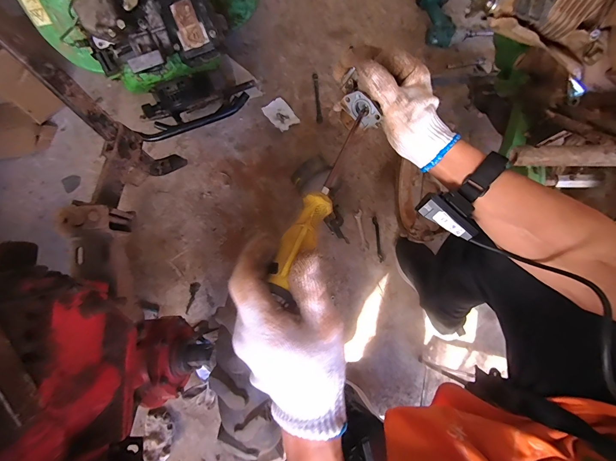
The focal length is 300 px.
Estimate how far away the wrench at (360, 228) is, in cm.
88.1
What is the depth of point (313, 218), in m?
0.274
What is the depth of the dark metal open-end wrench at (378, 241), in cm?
87.3
